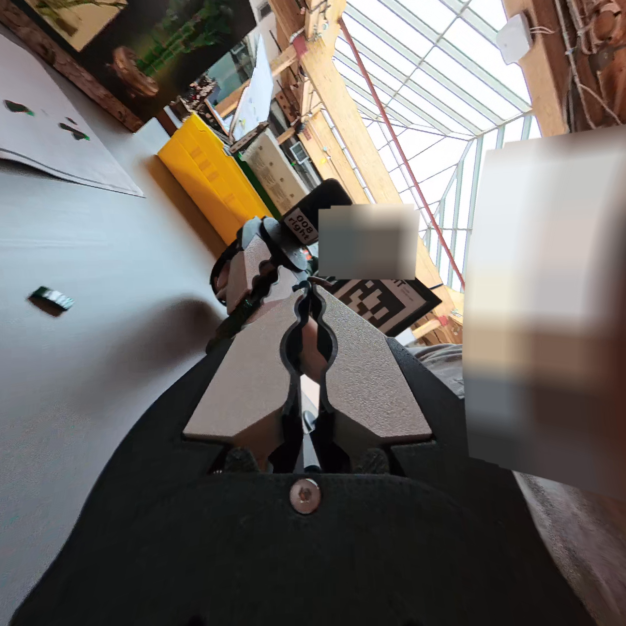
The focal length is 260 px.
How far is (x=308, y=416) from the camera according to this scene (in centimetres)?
41.2

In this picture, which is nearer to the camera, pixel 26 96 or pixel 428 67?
pixel 26 96

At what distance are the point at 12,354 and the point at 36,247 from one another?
0.262 ft

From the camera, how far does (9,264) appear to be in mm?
144

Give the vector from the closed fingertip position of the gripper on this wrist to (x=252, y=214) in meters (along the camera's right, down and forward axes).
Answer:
(-0.118, -0.180, 0.365)

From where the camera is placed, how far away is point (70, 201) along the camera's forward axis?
215 millimetres

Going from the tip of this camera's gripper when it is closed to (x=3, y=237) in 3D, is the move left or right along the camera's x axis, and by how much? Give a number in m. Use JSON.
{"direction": "left", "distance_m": 0.176}

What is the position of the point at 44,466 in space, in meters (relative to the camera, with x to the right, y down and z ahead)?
(-0.112, 0.064, 0.110)

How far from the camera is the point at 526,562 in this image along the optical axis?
0.04m

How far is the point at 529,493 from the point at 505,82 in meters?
6.04

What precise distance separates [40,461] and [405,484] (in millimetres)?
147

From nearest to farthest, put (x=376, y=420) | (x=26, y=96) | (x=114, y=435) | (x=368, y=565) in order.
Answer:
(x=368, y=565), (x=376, y=420), (x=114, y=435), (x=26, y=96)

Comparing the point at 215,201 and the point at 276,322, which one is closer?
the point at 276,322

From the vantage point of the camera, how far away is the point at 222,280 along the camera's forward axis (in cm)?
26.1

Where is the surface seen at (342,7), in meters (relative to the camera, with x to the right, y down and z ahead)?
(0.523, -5.475, 4.705)

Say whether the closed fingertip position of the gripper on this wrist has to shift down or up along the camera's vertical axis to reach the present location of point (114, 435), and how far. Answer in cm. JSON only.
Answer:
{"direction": "down", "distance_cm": 8.0}

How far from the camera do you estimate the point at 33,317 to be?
0.14 meters

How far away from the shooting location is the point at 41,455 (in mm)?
111

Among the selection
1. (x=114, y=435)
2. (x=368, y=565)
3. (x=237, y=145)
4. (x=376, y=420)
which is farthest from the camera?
(x=237, y=145)

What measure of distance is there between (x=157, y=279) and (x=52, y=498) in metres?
0.19

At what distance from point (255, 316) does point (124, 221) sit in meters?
0.18

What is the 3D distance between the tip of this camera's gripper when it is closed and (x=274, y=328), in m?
0.06

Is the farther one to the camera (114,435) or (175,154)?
(175,154)

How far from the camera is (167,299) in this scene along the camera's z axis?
0.26m

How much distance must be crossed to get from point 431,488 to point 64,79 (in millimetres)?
545

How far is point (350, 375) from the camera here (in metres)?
0.08

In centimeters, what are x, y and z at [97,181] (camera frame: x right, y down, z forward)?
(-21.8, -13.3, 26.6)
